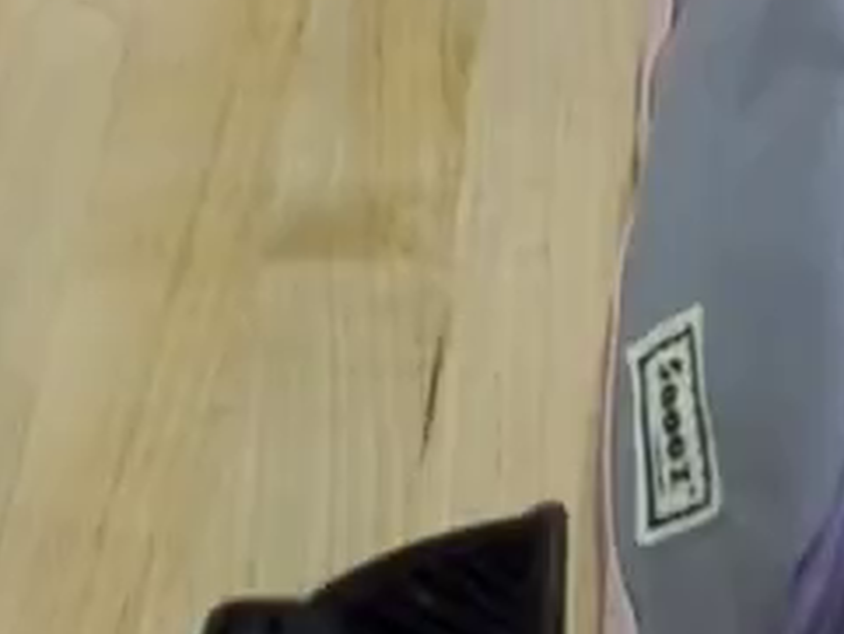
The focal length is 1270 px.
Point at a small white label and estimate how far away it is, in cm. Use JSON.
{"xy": [674, 446], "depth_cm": 22.5}
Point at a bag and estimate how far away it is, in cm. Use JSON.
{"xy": [831, 253], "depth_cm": 19.8}
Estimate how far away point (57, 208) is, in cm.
31.4
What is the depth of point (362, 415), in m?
0.291
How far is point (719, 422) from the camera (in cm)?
21.5
